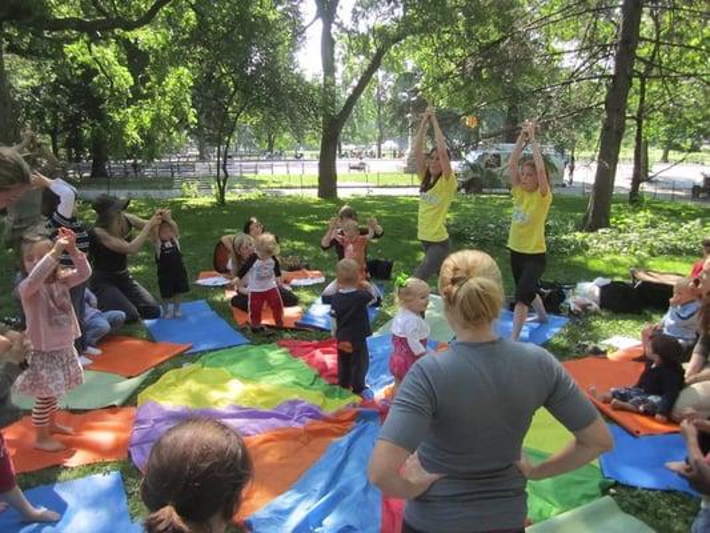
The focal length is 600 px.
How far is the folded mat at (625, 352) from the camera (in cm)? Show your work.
Opposite edges: (609, 359), (643, 349)
Actual size ≈ 36.0 cm
Size in pixels = sqrt((643 - 609)^2 + (359 - 349)^2) = 35 px
Depth = focal length * actual size / size in pixels = 600 * 36.0 / 35 = 617.1 cm
